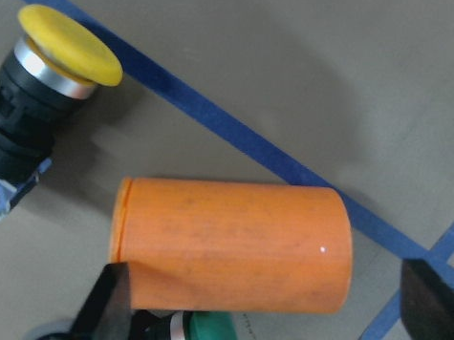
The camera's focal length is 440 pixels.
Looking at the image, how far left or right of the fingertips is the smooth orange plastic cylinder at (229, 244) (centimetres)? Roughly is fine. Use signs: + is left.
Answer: 1
